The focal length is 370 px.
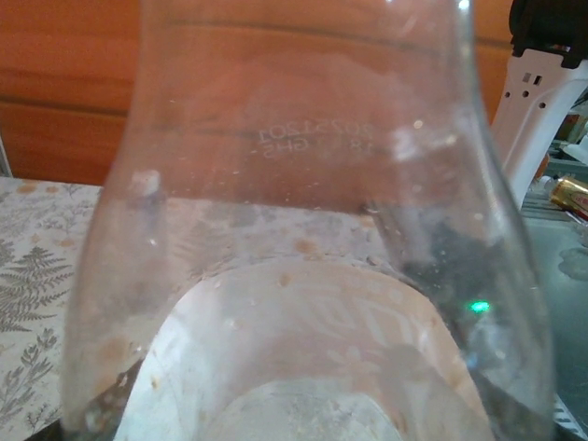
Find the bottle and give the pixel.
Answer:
(304, 230)

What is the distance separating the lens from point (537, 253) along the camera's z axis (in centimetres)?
70.0

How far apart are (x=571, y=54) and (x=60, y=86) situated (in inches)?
28.47

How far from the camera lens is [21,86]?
62.3 cm

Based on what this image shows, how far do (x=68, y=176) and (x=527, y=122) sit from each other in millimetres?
760

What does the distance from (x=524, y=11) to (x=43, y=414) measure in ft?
1.858

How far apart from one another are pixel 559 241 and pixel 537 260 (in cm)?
12.7

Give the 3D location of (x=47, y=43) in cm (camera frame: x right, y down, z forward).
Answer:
(-40.4, -29.0, 59.1)

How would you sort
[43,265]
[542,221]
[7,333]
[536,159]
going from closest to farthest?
[536,159] < [7,333] < [43,265] < [542,221]

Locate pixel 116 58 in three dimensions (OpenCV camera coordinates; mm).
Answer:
(-299, -273, 608)

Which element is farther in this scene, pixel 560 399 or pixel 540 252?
pixel 540 252

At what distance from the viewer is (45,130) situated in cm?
66.4

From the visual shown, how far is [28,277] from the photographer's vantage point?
18.10 inches

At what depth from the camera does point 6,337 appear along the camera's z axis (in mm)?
386

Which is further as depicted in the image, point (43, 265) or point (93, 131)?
point (93, 131)

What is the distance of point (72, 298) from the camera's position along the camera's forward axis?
1.423 feet

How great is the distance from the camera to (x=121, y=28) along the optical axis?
58.6 cm

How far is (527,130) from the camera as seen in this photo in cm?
34.9
